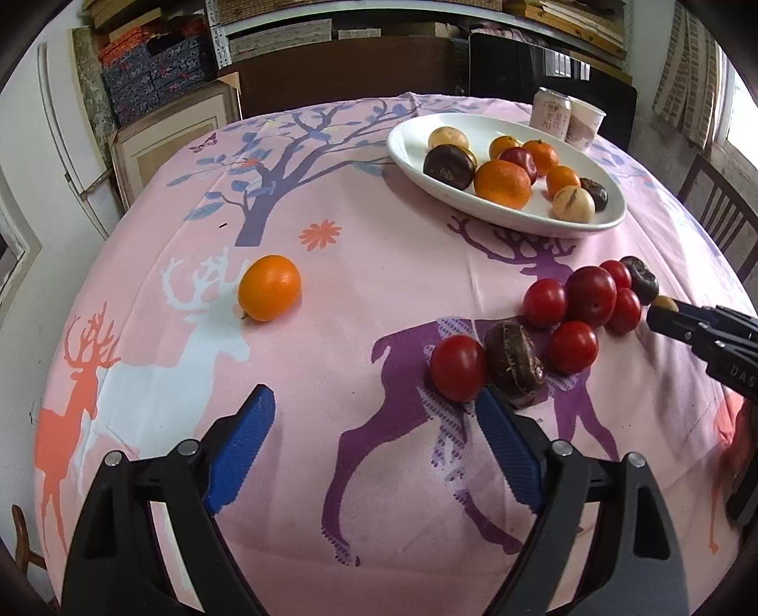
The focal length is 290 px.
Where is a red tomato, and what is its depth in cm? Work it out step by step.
Position in the image: (456, 364)
Opposite edges: (430, 371), (485, 365)
Size in the image = sqrt((485 - 430)^2 + (371 - 365)^2) = 55 px
Actual size: about 2.6 cm
Distance from the camera = focal length * actual size / size in the image = 290 * 2.6 / 55 = 13.7 cm
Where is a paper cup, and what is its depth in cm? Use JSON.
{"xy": [585, 121], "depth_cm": 29.6}
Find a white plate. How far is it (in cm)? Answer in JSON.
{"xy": [406, 142], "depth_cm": 27.2}
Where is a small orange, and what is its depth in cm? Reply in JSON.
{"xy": [269, 285], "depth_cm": 15.6}
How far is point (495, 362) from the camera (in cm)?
12.1
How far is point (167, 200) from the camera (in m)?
0.277
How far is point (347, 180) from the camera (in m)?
0.261
